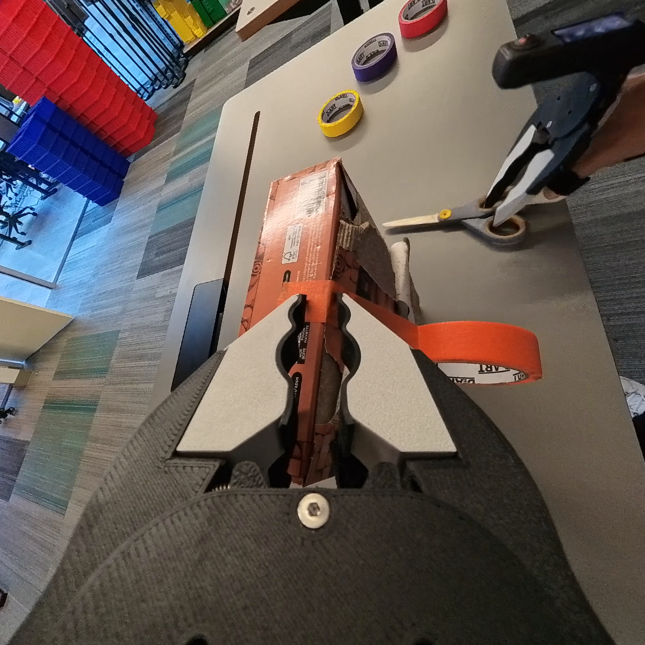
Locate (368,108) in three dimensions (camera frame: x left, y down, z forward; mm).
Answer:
(-97, -453, 572)

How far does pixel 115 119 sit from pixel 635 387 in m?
4.639

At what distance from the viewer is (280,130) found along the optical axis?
69.9cm

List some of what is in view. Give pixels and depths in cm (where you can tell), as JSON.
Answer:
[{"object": "orange tape strip", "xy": [307, 289]}, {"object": "orange tape roll", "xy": [488, 352], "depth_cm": 16.6}, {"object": "table", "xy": [436, 139], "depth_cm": 46.6}, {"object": "cardboard box", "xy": [296, 265], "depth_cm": 16.5}]

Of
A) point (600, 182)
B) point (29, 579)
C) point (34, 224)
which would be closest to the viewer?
point (600, 182)

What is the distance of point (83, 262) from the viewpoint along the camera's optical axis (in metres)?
3.071

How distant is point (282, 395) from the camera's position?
0.078m

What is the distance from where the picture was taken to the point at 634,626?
223 mm

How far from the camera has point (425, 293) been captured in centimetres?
39.2

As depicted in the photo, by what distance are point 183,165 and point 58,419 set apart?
8.279 ft

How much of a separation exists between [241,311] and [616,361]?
1.097 meters

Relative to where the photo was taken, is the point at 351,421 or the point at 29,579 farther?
the point at 29,579

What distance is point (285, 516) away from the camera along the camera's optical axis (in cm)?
4.9

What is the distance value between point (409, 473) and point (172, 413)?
0.062 m

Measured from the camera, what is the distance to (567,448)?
10.79 inches

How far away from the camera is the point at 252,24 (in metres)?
0.933

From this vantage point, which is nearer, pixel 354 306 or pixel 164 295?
pixel 354 306

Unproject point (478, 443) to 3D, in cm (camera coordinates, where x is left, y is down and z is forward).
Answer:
(-3.7, 2.9, 6.5)
